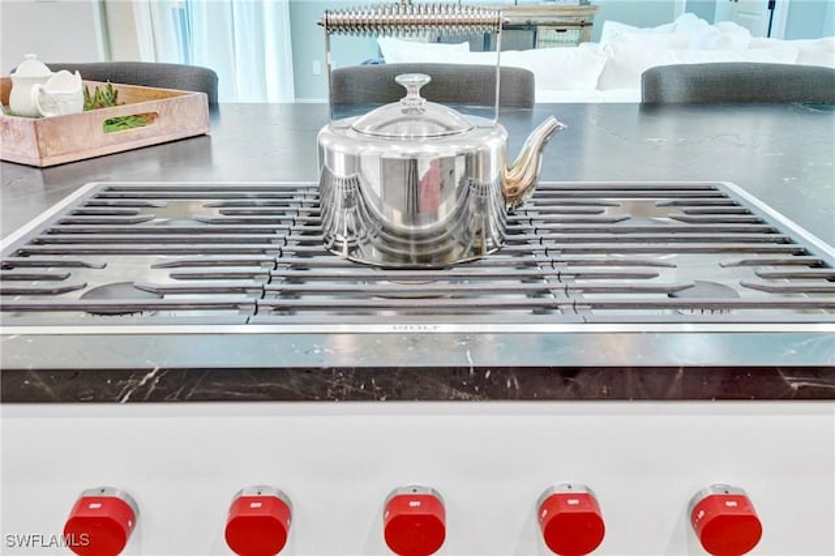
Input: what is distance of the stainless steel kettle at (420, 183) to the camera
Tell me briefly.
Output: The distance between the lens and the stainless steel kettle at (420, 183) is 55.3 in.
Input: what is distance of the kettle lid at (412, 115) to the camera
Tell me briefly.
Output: The distance between the lens and the kettle lid at (412, 115) is 57.7 in.
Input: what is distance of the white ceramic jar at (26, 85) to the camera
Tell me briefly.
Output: The distance between the lens and the white ceramic jar at (26, 85) is 77.3 in.
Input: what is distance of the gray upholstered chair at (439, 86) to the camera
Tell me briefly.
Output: The distance between the lens and the gray upholstered chair at (439, 86) is 105.0 in.
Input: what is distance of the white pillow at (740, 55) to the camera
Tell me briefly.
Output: The distance between the lens and the white pillow at (740, 55) is 157.9 in.
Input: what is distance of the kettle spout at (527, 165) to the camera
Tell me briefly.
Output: The distance between the lens and the kettle spout at (527, 165) is 60.5 in.
